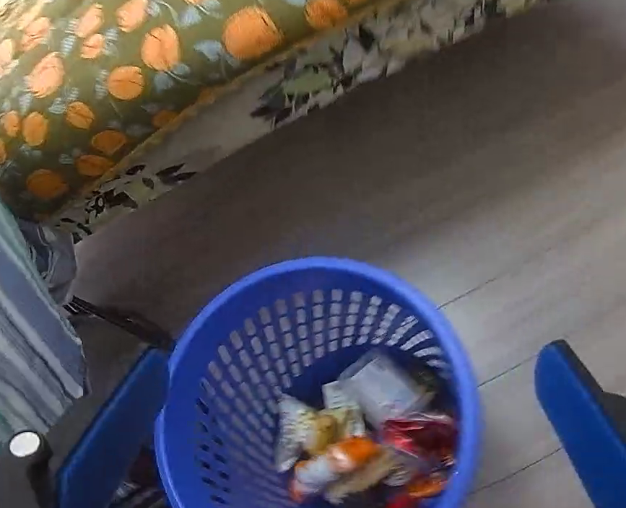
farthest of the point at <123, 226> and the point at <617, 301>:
The point at <123, 226>
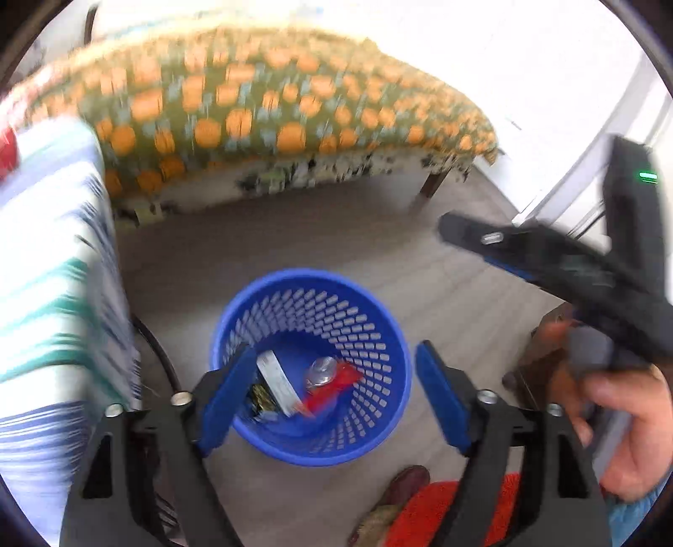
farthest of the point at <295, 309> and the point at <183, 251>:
The point at <183, 251>
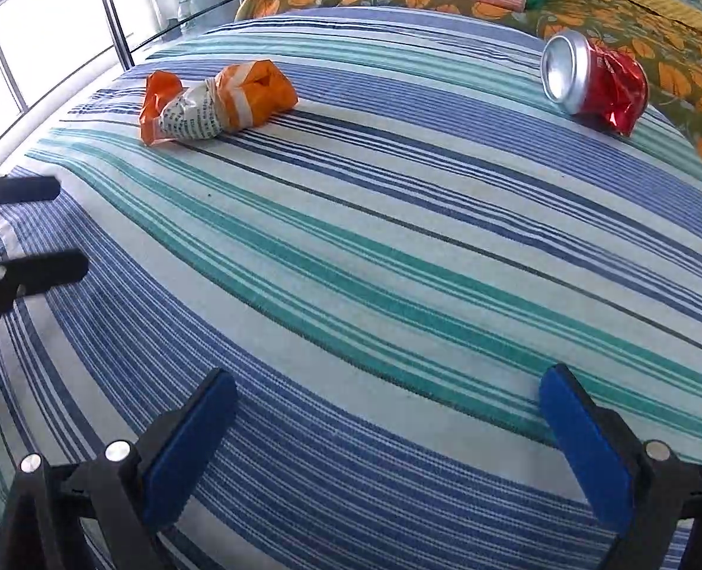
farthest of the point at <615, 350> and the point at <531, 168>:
The point at <531, 168>
